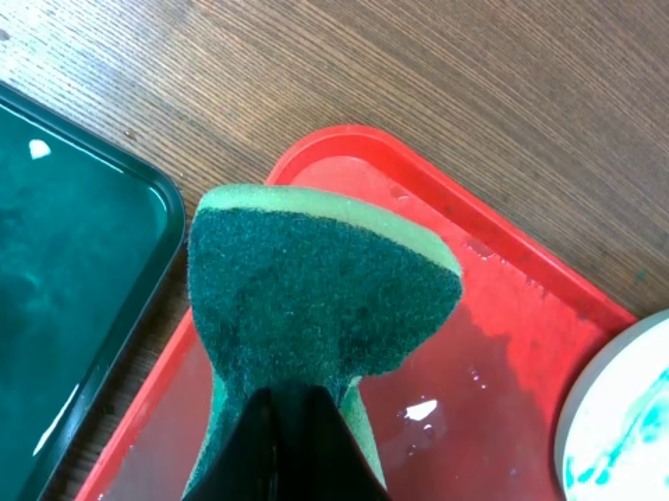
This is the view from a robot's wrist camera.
How far is the spot at pixel column 386, row 430 from where the picture was taken? Report lengths in cm. Digits only. 27.4
How far is the spot at pixel column 545, row 330 from where the picture was taken? Report lengths in cm. Digits only. 30.3
How far is the spot at pixel column 140, row 53 from where the picture was taken? Report lengths in cm. Digits only. 21.1
How far is the spot at pixel column 573, row 348 from where the picture was taken? Report lengths in cm. Digits only. 31.2
How far is the spot at pixel column 88, row 285 from where the picture was taken? Report lengths in cm. Digits only. 21.1
How far is the spot at pixel column 501, row 244 from where the picture was taken? Report lengths in cm. Digits only. 27.7
Estimate the real-world distance between the spot at pixel column 573, row 348 and the spot at pixel column 648, row 131. Report lengths in cm. Digits only. 15.1
Work out how far the spot at pixel column 648, row 131 is from the camera's viewpoint. Report lengths in cm. Digits only. 31.4
